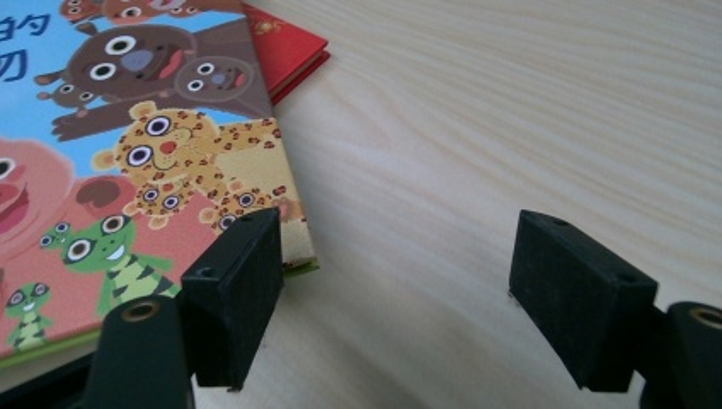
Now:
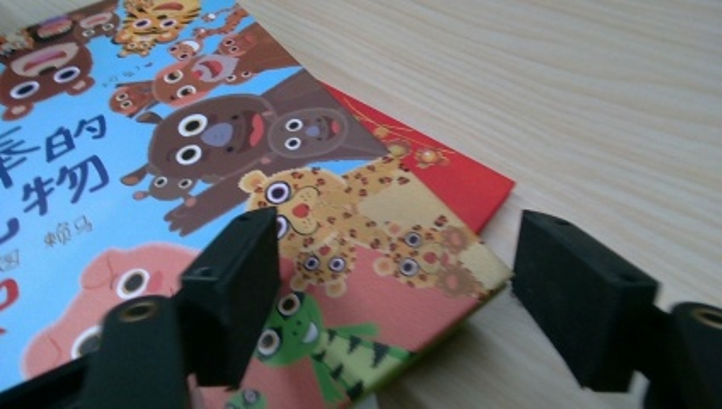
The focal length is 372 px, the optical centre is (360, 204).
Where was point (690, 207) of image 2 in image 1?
[456, 59]
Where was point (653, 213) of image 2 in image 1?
[430, 64]
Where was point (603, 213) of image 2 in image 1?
[396, 66]
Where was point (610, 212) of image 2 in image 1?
[401, 64]
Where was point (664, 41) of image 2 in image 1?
out of view
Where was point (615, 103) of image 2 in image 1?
out of view
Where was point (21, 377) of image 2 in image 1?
out of view
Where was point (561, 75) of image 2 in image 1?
out of view
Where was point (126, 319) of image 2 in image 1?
on the gripper
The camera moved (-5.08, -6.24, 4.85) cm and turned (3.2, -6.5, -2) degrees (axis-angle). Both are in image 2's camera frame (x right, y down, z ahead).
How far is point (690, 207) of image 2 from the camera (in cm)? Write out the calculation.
Same point in image 1: (456, 59)
Lens distortion: small
Without the rotation = (456, 59) rotated by (-3.2, 6.5, 2) degrees = (505, 82)
Shift in x = 505 − 690 = -185 px
Pixels from centre = 505 − 360 = 145 px
Depth = (focal length × move right − pixels from centre × move ahead) / shift = (372 × (-5.08) − 145 × 4.85) / (-185) = (-1889.76 − 703.25) / (-185) = -2593.01 / (-185) = 14.0 cm
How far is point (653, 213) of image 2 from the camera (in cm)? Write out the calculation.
Same point in image 1: (430, 64)
Lens distortion: small
Without the rotation = (430, 64) rotated by (-3.2, 6.5, 2) degrees = (478, 87)
Shift in x = 478 − 653 = -175 px
Pixels from centre = 478 − 360 = 118 px
Depth = (focal length × move right − pixels from centre × move ahead) / shift = (372 × (-5.08) − 118 × 4.85) / (-175) = (-1889.76 − 572.3) / (-175) = -2462.06 / (-175) = 14.1 cm
